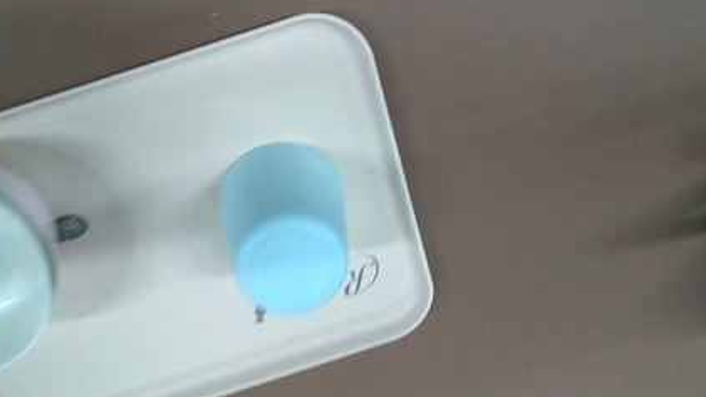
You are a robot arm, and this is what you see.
What's the actual width across the light blue cup near [282, 191]?
About 59 mm.
please estimate depth for the light blue cup near [282, 191]
About 329 mm.
